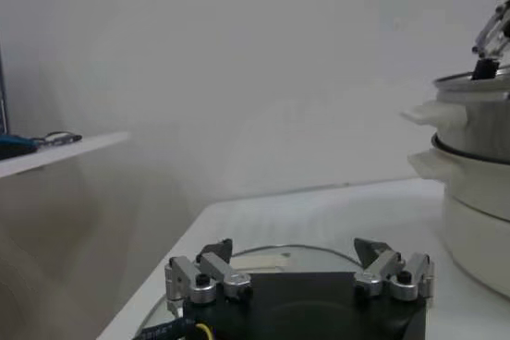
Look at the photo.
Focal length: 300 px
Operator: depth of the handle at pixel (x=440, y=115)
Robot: 295 millimeters from the camera.
